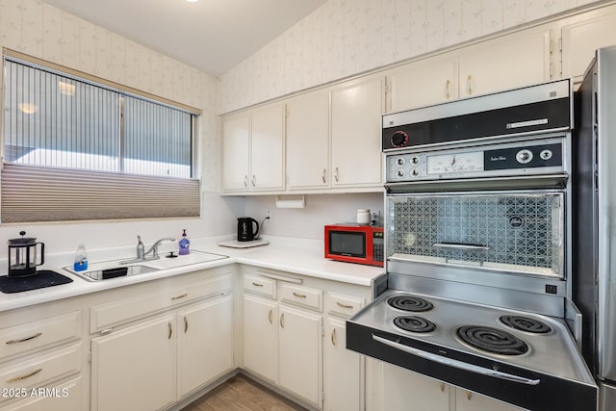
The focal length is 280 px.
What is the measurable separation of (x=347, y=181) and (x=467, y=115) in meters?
0.87

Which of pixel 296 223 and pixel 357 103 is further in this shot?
pixel 296 223

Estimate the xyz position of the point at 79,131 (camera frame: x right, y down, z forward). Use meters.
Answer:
(-1.65, -0.54, 2.04)

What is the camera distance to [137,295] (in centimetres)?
168

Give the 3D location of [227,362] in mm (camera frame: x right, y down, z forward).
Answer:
(-616, 1202, 2160)

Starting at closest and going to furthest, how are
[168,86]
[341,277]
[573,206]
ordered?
[573,206]
[341,277]
[168,86]

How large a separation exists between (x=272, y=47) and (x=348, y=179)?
145cm

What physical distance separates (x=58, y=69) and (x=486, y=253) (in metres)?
2.87

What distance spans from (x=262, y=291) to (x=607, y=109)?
200cm

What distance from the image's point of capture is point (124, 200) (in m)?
2.29

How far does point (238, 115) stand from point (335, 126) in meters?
1.19

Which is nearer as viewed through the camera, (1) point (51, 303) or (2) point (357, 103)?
(1) point (51, 303)

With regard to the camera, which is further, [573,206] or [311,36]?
[311,36]

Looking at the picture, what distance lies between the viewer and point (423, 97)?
5.76 feet

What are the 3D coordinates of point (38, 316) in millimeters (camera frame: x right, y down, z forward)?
(-1274, 522, 1330)

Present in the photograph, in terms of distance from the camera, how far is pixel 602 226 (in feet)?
2.99

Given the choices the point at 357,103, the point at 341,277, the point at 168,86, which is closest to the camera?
the point at 341,277

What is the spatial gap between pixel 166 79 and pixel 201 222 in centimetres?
135

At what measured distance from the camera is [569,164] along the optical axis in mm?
1202

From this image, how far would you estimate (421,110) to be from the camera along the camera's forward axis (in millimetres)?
1543

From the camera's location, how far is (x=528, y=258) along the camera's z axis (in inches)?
52.2

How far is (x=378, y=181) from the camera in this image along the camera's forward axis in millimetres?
1934

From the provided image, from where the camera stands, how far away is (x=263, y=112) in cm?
260
